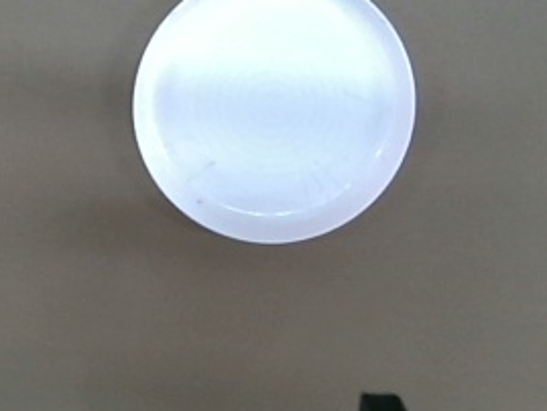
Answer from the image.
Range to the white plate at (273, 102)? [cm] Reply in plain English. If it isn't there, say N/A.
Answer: Relative to the camera, the white plate at (273, 102) sits at a depth of 52.7 cm.
